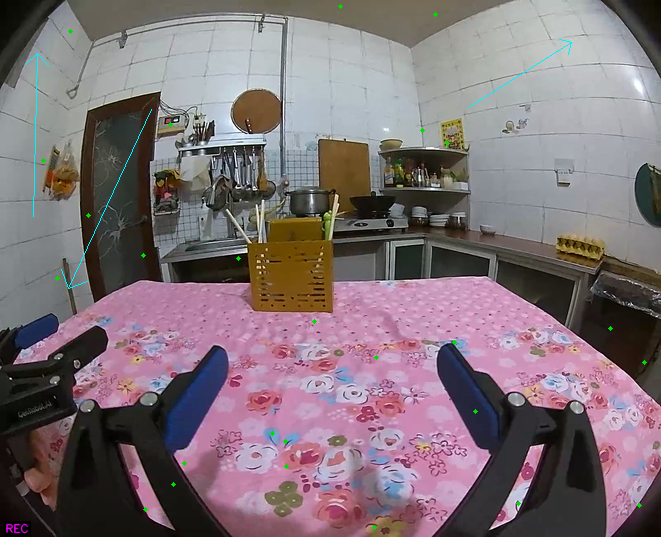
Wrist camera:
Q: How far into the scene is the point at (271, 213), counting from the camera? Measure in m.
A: That's 1.67m.
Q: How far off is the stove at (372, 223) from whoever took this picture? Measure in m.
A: That's 1.47m.
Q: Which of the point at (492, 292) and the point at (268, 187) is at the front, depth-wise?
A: The nearer one is the point at (492, 292).
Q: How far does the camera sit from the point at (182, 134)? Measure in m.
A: About 1.31m from the camera.
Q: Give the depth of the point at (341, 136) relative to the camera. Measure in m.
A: About 1.79m from the camera.
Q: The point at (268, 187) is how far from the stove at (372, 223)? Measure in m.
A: The distance is about 0.73m.
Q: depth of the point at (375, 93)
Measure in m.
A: Around 1.81m.
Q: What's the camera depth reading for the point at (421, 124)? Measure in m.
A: Roughly 2.06m.
